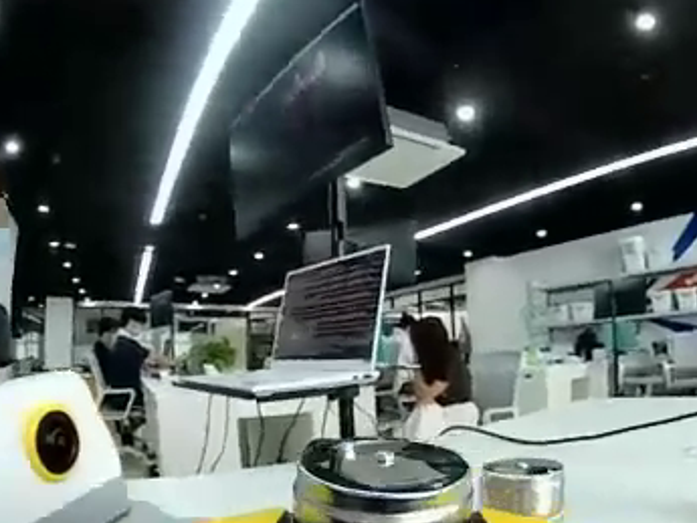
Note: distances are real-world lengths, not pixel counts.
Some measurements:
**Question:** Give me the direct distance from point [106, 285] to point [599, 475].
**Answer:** 6.79 m

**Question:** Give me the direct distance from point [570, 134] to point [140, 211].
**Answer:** 4.92 m

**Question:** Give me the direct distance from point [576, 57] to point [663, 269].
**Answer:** 2.95 m

